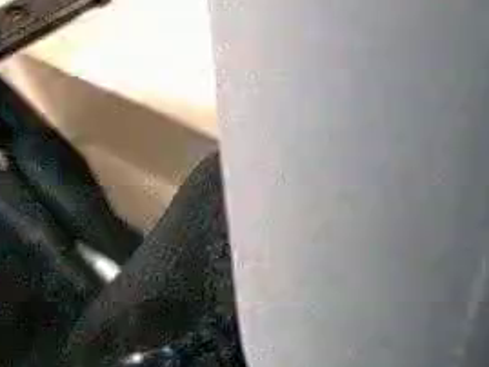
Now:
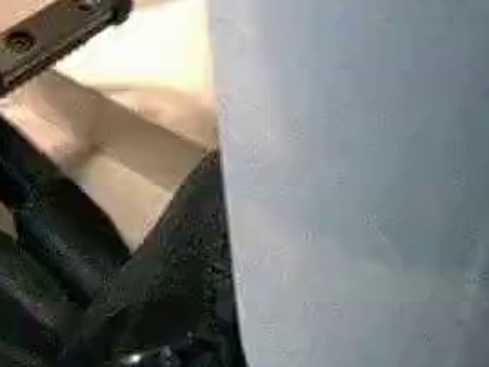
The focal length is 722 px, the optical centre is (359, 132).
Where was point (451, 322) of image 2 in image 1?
moved
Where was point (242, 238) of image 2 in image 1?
on the gripper
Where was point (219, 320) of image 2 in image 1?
on the gripper
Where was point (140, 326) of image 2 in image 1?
on the gripper
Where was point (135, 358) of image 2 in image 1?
on the gripper
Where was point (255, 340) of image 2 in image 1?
on the gripper
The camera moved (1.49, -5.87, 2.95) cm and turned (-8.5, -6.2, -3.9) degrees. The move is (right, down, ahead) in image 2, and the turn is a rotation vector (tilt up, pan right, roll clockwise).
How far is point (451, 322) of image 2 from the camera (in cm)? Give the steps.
In image 1: it moved, so can't triangulate
Depth ~ 5.5 cm
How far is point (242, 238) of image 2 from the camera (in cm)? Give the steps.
In image 1: it moves with the camera, so can't triangulate
Depth ~ 6.5 cm
